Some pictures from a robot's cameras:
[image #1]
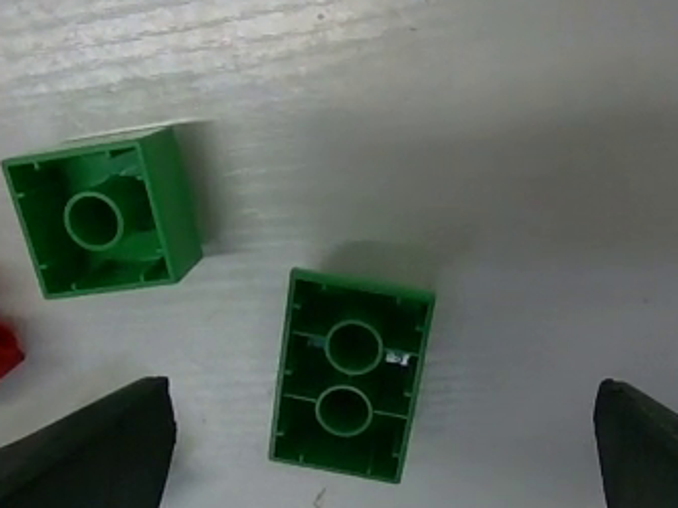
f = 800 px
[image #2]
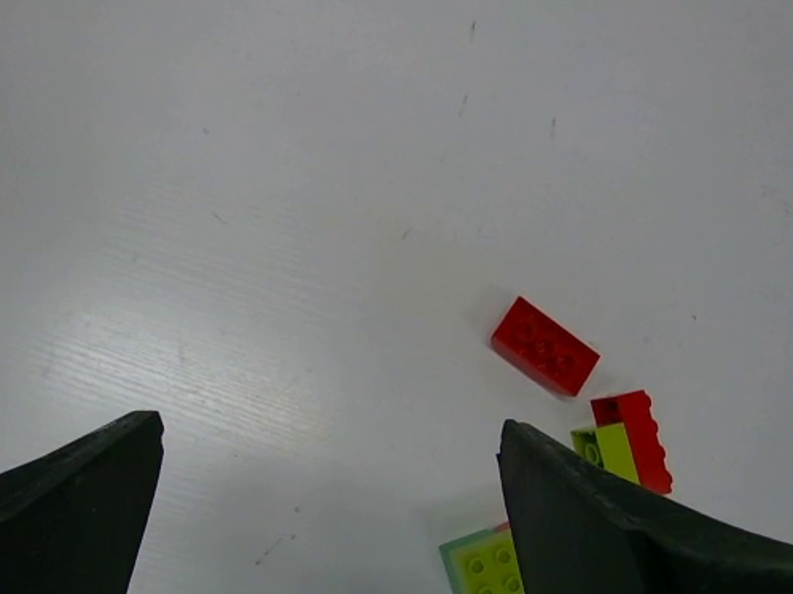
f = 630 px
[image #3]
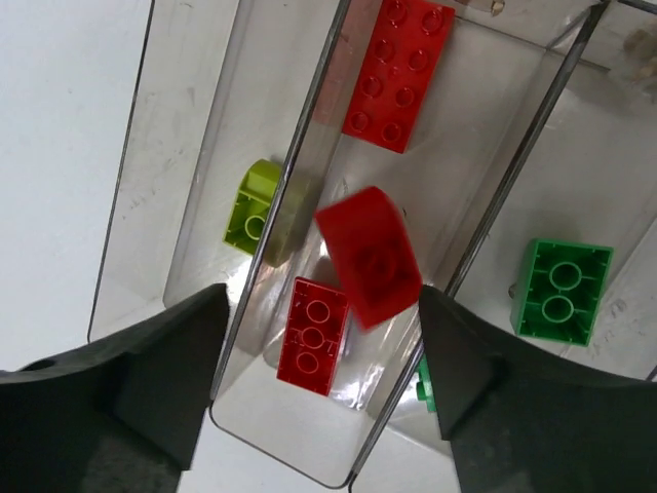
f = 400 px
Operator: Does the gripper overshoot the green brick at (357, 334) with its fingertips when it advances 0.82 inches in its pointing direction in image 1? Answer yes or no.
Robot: No.
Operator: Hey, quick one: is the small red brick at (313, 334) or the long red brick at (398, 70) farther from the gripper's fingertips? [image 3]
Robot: long red brick
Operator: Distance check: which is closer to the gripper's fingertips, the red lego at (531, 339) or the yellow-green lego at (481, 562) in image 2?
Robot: yellow-green lego
